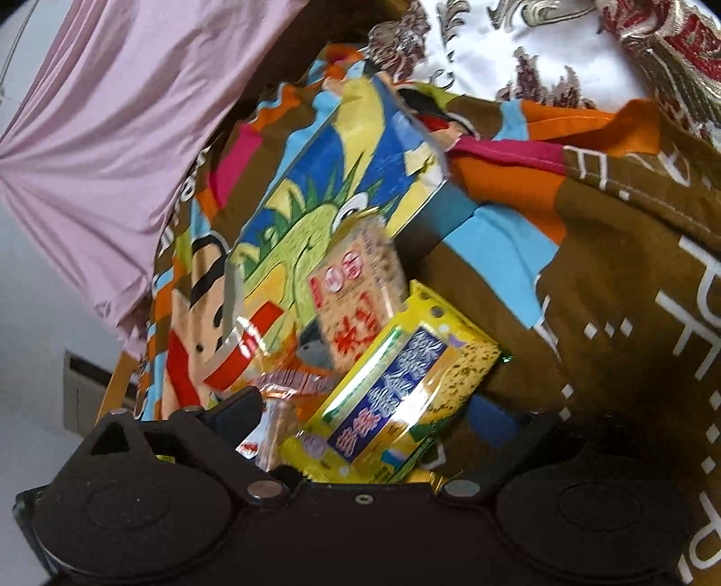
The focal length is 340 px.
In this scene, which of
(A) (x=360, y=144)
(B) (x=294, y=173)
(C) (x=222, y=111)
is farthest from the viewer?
(C) (x=222, y=111)

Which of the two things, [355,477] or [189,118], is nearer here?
[355,477]

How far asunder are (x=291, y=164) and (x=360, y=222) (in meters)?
0.27

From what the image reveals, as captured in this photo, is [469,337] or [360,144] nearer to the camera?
[469,337]

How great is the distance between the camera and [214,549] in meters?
0.04

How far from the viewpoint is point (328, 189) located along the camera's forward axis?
0.38 meters

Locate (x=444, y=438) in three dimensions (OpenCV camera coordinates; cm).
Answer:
(3.6, 5.9, 14.4)

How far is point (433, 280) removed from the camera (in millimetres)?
206

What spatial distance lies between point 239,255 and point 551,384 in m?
0.48

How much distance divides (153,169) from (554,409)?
2.698 feet

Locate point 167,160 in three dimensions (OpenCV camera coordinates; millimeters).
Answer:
(-426, -323, 581)

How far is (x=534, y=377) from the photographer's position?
0.405ft

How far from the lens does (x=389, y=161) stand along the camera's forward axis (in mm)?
293

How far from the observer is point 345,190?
347 mm

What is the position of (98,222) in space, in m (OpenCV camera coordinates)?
(-0.792, -0.258, 0.739)

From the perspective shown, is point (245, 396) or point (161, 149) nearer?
point (245, 396)

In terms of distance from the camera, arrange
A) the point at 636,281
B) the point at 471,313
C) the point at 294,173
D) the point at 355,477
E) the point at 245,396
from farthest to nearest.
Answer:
1. the point at 294,173
2. the point at 471,313
3. the point at 355,477
4. the point at 245,396
5. the point at 636,281

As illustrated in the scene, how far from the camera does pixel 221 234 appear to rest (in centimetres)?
52.6

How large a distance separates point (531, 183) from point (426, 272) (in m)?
0.10

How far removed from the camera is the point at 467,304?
0.565 feet

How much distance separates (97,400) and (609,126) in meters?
1.97

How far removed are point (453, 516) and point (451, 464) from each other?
0.309 feet

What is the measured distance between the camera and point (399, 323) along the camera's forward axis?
0.513 ft
